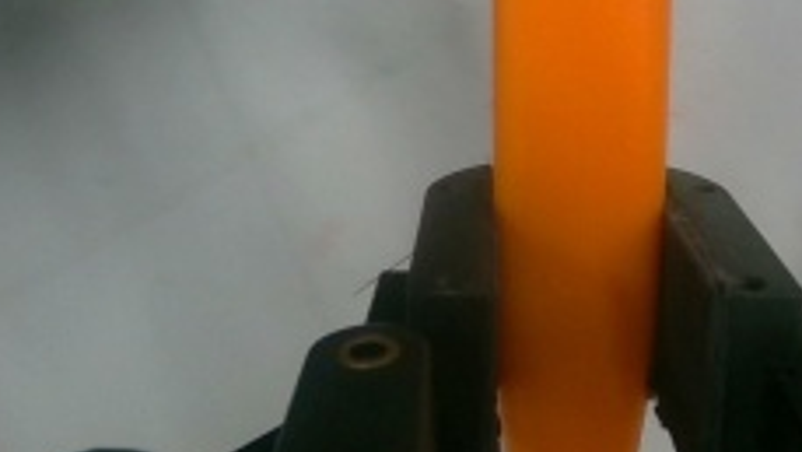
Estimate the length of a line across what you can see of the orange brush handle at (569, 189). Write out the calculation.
Real size ≈ 2.0 cm
Edges: (495, 189), (663, 189)
Size in the image = 663 − 495 = 168 px
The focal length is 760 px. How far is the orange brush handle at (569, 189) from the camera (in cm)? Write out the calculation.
Distance = focal length × real size ÷ size in the image = 760 × 2.0 ÷ 168 = 9.0 cm
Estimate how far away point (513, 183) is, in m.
0.092
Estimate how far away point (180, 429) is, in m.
0.211
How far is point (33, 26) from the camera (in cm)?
27.6
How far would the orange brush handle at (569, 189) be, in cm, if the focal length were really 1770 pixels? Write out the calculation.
Distance = focal length × real size ÷ size in the image = 1770 × 2.0 ÷ 168 = 21.1 cm
